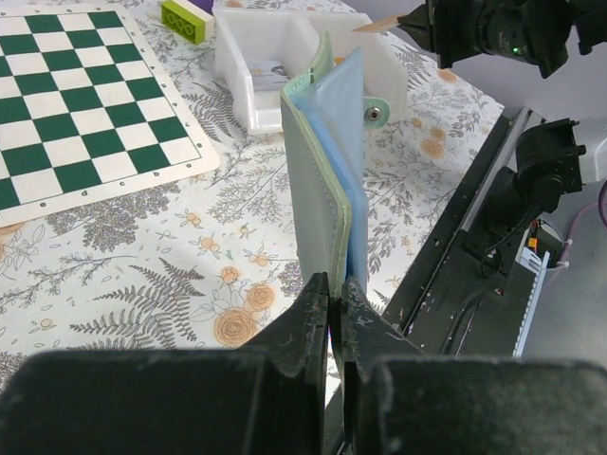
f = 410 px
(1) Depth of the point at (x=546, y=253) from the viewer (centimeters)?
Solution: Roughly 54.9 cm.
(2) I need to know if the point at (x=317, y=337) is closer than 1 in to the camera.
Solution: No.
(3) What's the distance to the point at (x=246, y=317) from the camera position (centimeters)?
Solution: Roughly 40.7 cm.
